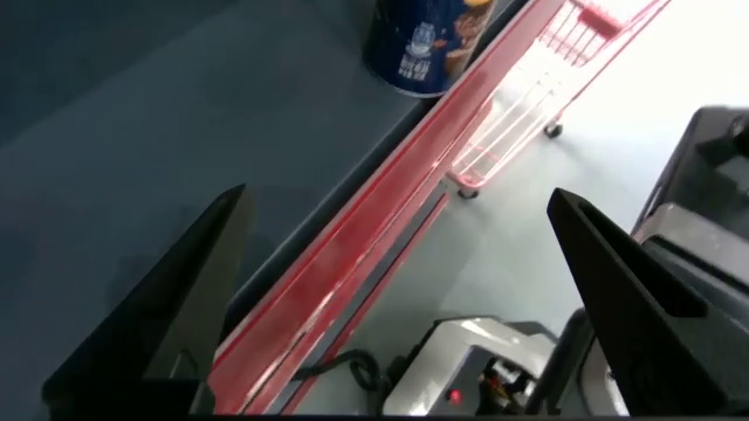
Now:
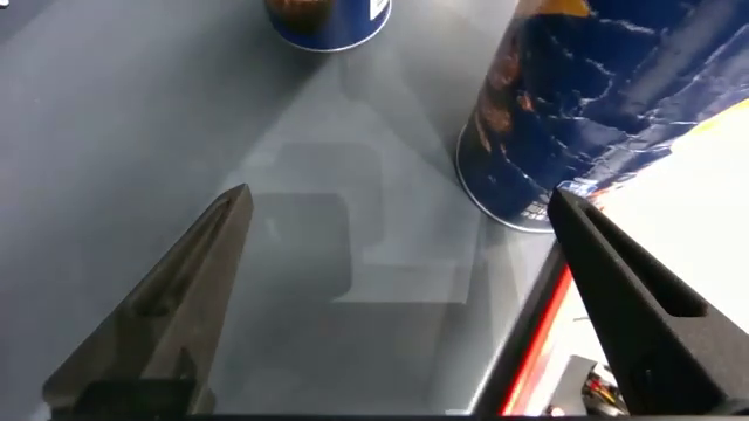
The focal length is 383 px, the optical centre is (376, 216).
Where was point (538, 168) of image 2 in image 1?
[416, 10]
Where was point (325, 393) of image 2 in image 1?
[260, 140]
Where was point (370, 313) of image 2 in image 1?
[300, 103]
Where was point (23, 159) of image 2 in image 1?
out of view
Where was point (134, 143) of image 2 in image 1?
out of view
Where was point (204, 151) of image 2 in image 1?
out of view
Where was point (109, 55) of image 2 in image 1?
out of view
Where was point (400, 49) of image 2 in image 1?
out of view
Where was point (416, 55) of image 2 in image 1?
out of view
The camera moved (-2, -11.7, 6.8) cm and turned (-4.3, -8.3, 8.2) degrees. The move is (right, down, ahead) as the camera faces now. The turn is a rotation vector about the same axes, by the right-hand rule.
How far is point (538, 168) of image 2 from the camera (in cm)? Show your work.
In image 1: (416, 10)
Lens distortion: small
With the camera's turn undone = (416, 10) rotated by (4.3, 8.3, -8.2) degrees = (442, -42)
Shift in y = -42 - 168 = -210 px
Pixels from centre = -42 - 216 = -258 px
Depth = (focal length * move down - pixels from centre * move ahead) / shift = (383 * (-11.7) - (-258) * 6.8) / (-210) = (-4481.1 - (-1754.4)) / (-210) = -2726.7 / (-210) = 13.0 cm
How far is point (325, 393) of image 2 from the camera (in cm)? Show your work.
In image 1: (260, 140)
Lens distortion: small
With the camera's turn undone = (260, 140) rotated by (4.3, 8.3, -8.2) degrees = (306, 126)
Shift in y = 126 - 393 = -267 px
Pixels from centre = 126 - 216 = -90 px
Depth = (focal length * move down - pixels from centre * move ahead) / shift = (383 * (-11.7) - (-90) * 6.8) / (-267) = (-4481.1 - (-612)) / (-267) = -3869.1 / (-267) = 14.5 cm
